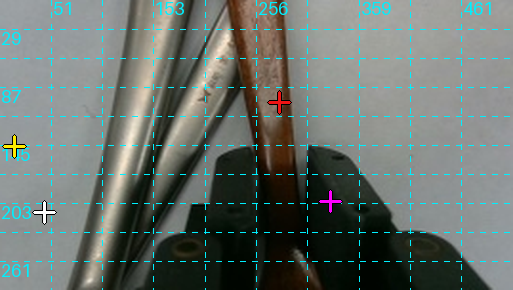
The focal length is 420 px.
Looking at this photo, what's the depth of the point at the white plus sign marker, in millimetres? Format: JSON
{"estimate_mm": 105}

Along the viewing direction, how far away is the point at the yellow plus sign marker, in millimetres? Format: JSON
{"estimate_mm": 105}

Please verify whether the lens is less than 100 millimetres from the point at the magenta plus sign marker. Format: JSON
{"estimate": true}

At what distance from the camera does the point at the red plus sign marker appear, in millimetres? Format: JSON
{"estimate_mm": 89}

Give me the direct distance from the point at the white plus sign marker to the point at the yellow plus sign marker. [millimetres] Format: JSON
{"estimate_mm": 19}

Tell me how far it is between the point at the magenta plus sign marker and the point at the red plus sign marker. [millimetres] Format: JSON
{"estimate_mm": 24}

